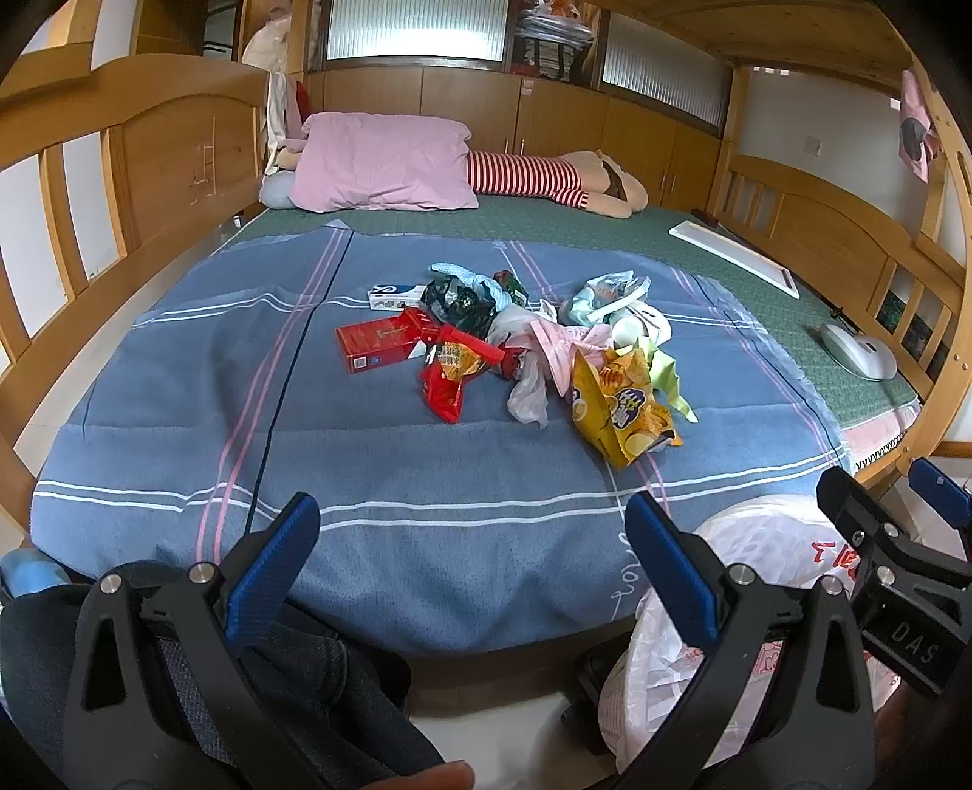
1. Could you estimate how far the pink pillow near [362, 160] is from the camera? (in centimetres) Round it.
It's 81 centimetres away.
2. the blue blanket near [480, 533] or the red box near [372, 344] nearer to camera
The blue blanket is the nearer one.
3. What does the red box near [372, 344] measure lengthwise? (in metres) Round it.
It's about 0.10 metres long.
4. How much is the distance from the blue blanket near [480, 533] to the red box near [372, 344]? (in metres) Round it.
Straight line: 0.22 metres.
